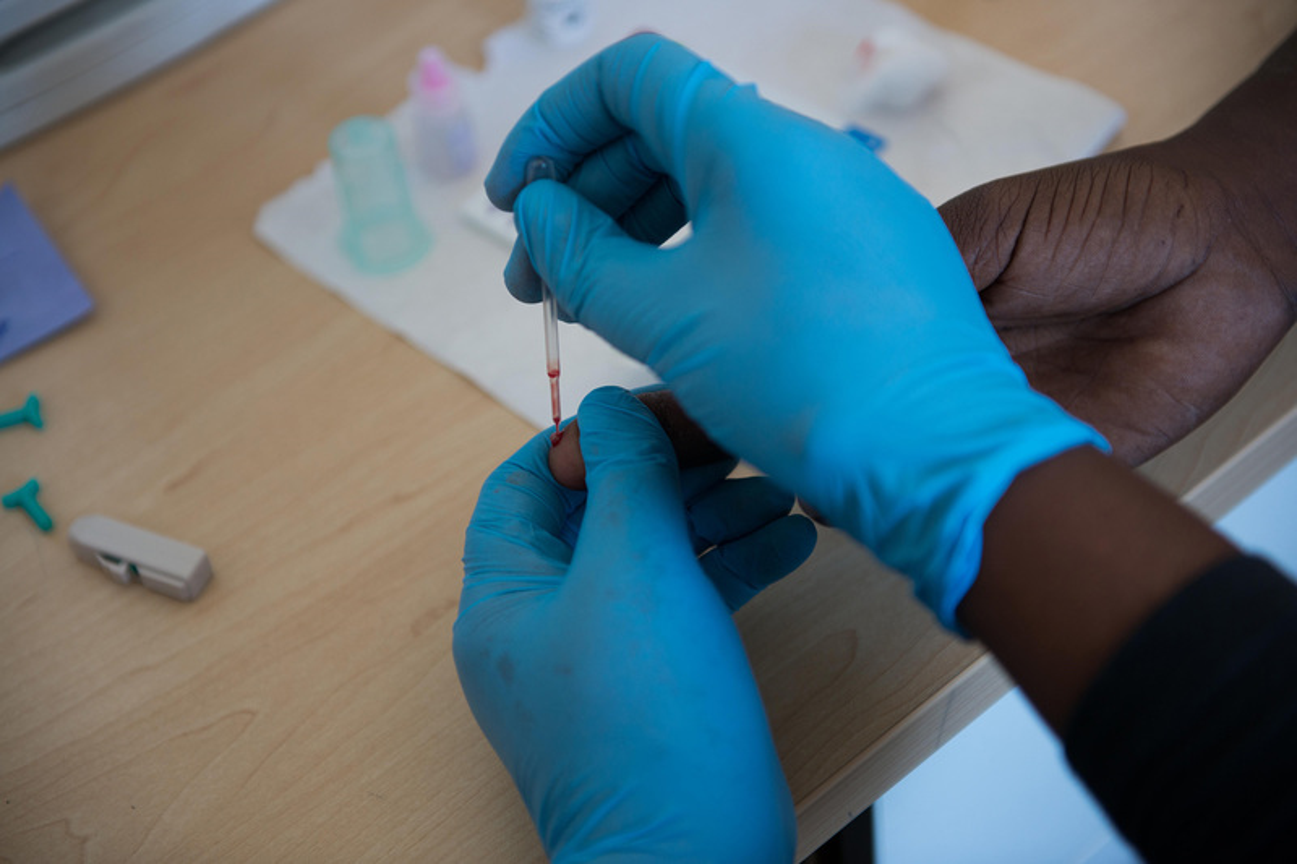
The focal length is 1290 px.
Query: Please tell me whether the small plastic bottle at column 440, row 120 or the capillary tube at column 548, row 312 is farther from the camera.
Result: The small plastic bottle is deeper.
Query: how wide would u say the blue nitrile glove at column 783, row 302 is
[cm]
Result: 9 cm, roughly.
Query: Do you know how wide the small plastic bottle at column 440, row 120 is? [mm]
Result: I'd put it at 24 mm.
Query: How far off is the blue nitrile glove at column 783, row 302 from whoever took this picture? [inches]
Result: Its depth is about 14 in.
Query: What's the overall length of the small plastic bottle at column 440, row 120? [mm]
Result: around 57 mm
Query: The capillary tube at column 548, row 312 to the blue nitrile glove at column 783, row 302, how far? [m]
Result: Best guess: 0.10 m.
